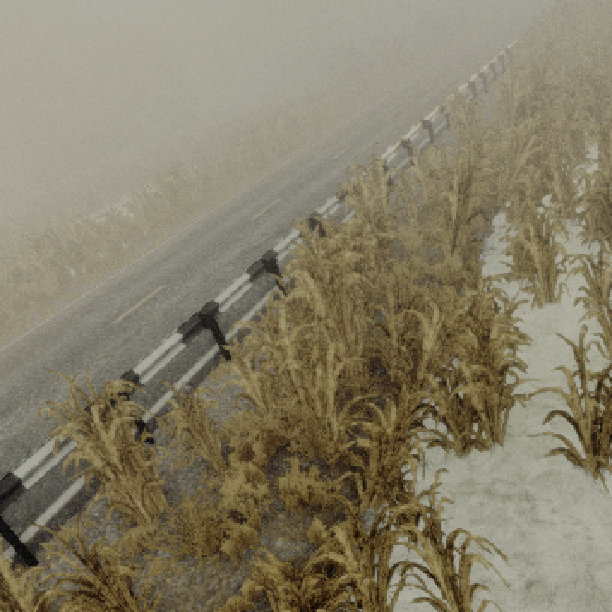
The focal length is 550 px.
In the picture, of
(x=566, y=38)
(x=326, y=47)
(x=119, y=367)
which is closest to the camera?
(x=119, y=367)

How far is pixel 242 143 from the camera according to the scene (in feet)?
86.3

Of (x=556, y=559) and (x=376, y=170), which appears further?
(x=376, y=170)

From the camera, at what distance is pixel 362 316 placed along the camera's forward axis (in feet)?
27.0

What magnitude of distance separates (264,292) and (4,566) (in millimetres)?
7306

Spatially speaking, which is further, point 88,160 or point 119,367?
point 88,160

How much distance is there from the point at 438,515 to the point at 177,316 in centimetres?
823

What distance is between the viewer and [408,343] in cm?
666

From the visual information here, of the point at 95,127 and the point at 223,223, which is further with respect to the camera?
the point at 95,127

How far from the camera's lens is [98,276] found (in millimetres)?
17437

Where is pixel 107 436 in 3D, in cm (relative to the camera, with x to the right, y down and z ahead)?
(-200, 133, 549)

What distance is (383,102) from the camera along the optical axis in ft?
105

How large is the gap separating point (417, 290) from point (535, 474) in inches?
140

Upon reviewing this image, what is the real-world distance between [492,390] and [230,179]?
71.9ft

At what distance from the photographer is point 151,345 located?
10.2 m

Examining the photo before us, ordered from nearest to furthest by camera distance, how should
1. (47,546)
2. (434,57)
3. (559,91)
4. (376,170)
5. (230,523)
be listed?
(230,523) → (47,546) → (376,170) → (559,91) → (434,57)

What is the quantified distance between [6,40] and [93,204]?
59.5ft

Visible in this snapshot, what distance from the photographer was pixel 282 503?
221 inches

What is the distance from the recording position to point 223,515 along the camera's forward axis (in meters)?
5.07

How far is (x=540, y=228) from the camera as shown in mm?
7432
